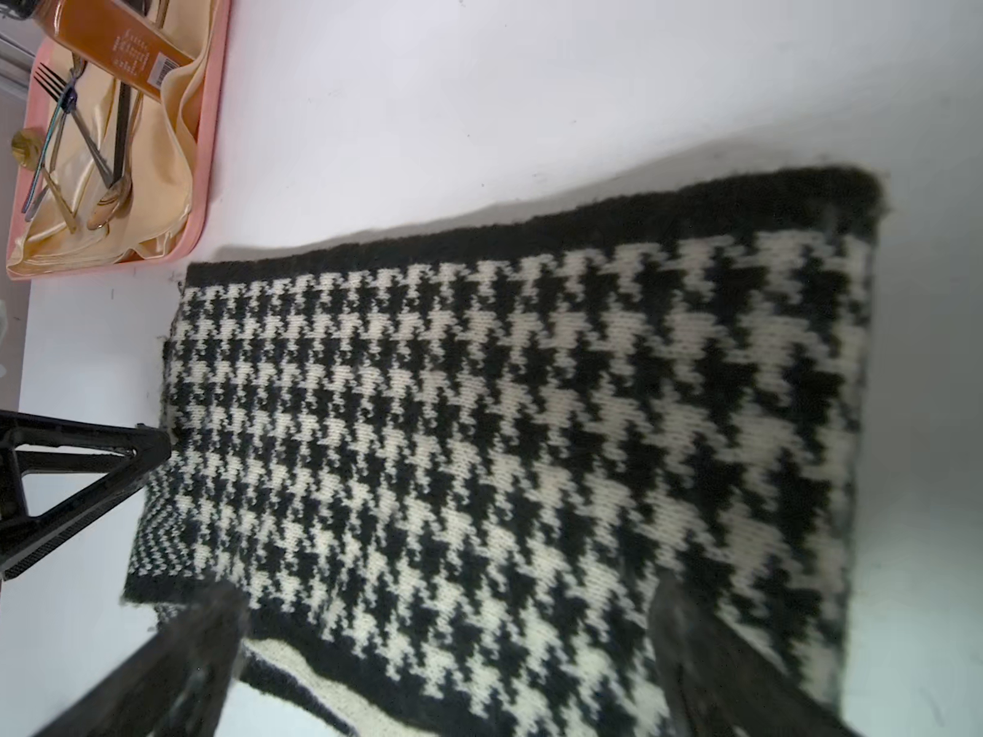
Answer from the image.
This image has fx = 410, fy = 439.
Query: offset fingertips→the pink tray seen at (x=206, y=160), gripper frame, all three axes
Reply in plain English.
Result: It needs 168 mm left, 79 mm up and 263 mm forward.
